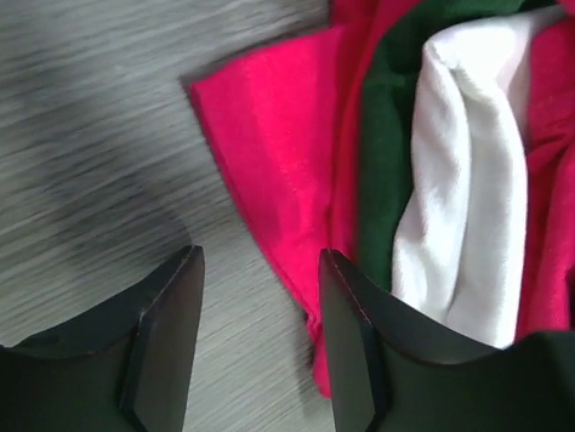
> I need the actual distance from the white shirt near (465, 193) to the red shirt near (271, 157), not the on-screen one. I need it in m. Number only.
0.058
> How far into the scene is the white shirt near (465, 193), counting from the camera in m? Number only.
0.136
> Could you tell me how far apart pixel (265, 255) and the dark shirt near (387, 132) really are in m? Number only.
0.060
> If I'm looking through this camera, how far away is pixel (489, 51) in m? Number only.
0.116
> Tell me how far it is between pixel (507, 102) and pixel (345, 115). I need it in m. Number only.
0.050
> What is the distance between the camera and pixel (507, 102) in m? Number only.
0.119
